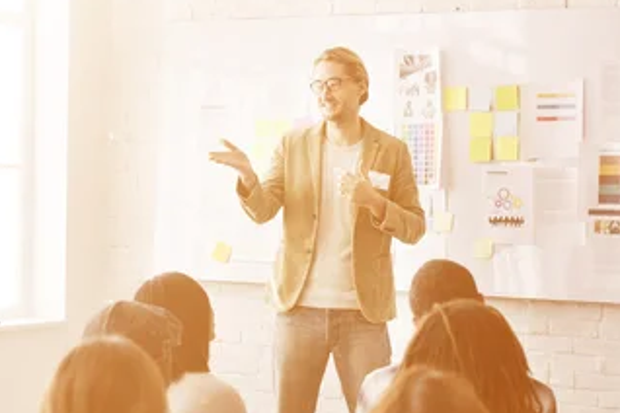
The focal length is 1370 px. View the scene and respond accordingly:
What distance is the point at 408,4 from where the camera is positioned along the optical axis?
607 cm

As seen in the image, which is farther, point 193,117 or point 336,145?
point 193,117

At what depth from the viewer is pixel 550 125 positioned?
579cm

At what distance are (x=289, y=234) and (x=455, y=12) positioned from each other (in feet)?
4.65

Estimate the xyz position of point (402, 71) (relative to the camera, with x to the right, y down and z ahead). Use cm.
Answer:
(41, -60, 606)

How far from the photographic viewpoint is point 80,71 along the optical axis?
6.64 metres

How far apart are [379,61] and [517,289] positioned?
1.19 metres

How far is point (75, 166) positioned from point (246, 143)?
2.88ft

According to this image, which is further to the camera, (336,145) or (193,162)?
(193,162)

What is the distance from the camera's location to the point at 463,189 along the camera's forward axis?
19.5 feet

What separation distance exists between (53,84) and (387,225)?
94.0 inches

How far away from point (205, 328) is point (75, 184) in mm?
3145

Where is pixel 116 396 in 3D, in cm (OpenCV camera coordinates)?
(-30, 30, 212)

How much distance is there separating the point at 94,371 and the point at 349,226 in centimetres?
300

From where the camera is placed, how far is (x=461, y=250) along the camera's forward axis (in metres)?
5.95

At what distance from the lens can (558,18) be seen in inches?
227

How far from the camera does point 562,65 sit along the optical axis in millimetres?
5766

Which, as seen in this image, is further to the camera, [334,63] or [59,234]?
[59,234]

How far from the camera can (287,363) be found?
510 cm

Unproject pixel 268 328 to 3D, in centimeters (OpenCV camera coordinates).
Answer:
(-20, 57, 641)

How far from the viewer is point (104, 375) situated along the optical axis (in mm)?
2123
